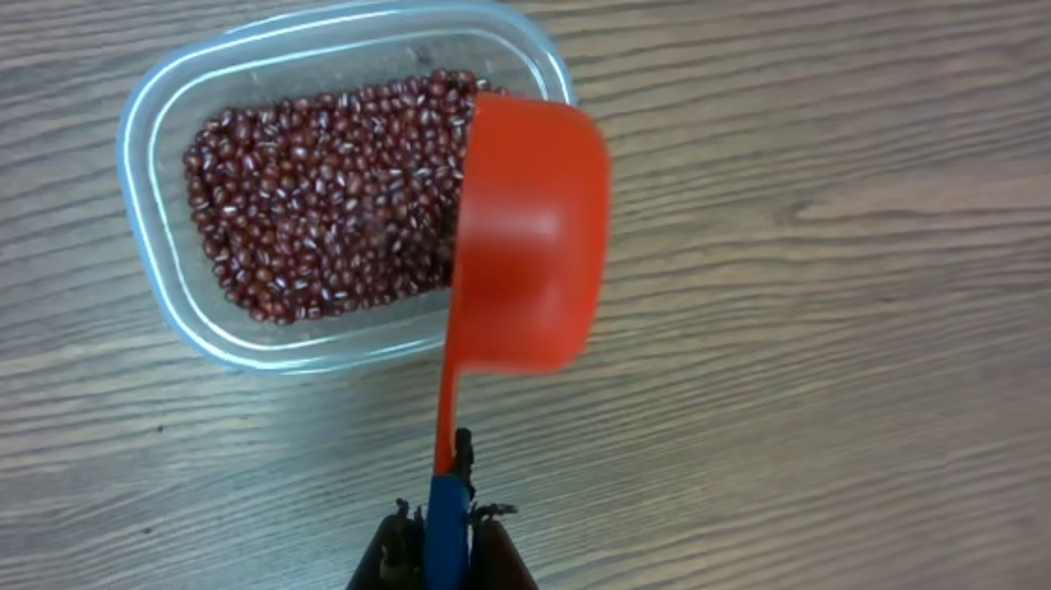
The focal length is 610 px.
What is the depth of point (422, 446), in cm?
30.4
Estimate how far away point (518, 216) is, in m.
0.11
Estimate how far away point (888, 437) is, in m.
0.35
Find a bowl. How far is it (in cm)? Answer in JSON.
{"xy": [340, 47], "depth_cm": 20.9}
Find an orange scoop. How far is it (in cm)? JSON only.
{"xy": [534, 173], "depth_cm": 11.4}
